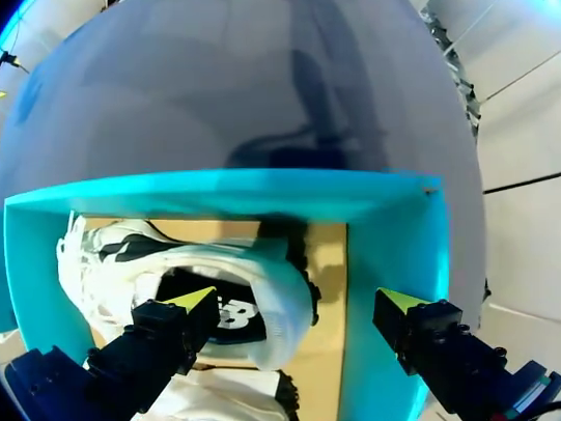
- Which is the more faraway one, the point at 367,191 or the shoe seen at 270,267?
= shoe seen at 270,267
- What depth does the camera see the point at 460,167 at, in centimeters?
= 22.7
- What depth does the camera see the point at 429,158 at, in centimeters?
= 22.8
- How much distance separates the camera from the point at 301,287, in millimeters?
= 128
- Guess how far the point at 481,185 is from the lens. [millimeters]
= 225
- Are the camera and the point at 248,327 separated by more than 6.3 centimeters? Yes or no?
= Yes
